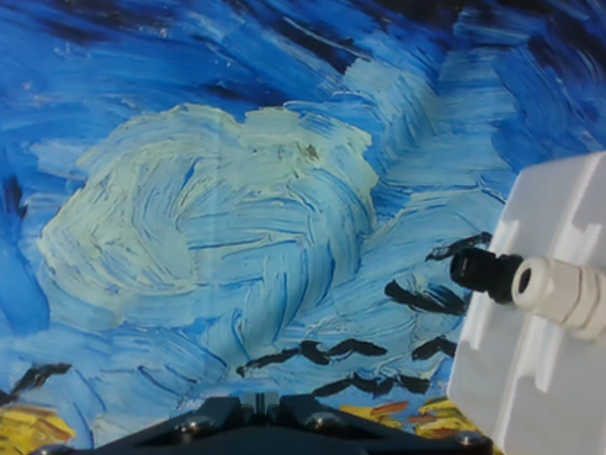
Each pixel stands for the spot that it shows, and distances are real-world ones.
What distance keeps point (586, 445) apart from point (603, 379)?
0.028 m

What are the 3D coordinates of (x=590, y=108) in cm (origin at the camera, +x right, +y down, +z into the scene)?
(19.2, -7.9, 45.1)

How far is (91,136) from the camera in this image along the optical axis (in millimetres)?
428

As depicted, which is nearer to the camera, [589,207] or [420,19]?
[589,207]

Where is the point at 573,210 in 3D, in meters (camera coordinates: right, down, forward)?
(0.140, -0.009, 0.350)

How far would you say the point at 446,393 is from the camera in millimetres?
448

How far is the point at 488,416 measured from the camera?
0.374 meters

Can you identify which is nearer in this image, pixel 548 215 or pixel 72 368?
pixel 548 215

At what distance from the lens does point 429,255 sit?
445 mm

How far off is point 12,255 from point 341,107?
23.8 centimetres

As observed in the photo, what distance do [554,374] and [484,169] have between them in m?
0.170

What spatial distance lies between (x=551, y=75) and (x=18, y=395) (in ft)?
1.352

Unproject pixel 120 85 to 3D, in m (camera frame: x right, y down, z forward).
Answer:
(-0.121, -0.094, 0.429)

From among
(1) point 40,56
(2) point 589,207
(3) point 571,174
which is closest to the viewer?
(2) point 589,207

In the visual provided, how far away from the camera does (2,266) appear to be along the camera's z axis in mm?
425

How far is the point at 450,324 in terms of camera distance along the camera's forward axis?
17.63 inches

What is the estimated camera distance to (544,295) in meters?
0.280

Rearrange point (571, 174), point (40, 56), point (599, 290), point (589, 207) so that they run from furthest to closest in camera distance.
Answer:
1. point (40, 56)
2. point (571, 174)
3. point (589, 207)
4. point (599, 290)

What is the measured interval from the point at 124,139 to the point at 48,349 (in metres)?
0.147

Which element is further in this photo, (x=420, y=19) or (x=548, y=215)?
(x=420, y=19)

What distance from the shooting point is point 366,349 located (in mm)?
443

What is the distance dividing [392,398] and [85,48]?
0.309 metres

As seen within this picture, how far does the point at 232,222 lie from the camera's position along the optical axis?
436mm
